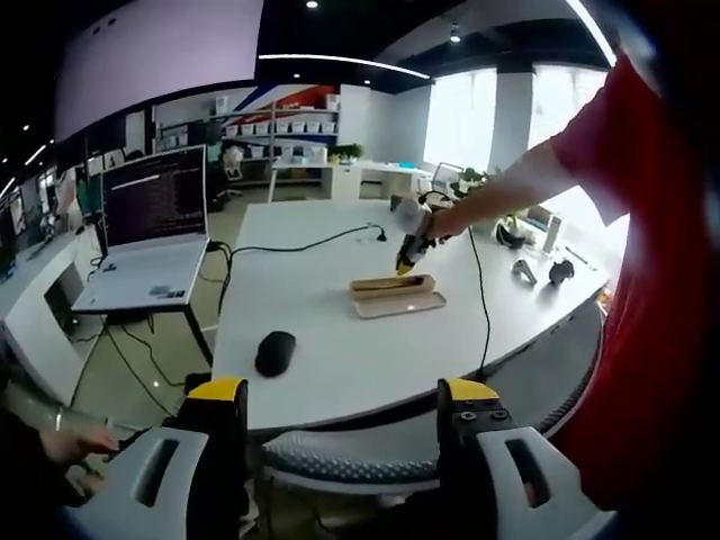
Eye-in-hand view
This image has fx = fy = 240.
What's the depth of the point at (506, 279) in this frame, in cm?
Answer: 72.2 centimetres.
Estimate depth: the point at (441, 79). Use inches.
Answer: 124.7 inches.
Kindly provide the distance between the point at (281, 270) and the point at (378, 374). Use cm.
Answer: 40.7 centimetres.
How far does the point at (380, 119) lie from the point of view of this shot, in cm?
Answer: 490.0 centimetres.
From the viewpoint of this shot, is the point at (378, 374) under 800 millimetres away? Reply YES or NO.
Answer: YES.
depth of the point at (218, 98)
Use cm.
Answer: 392.4 centimetres.
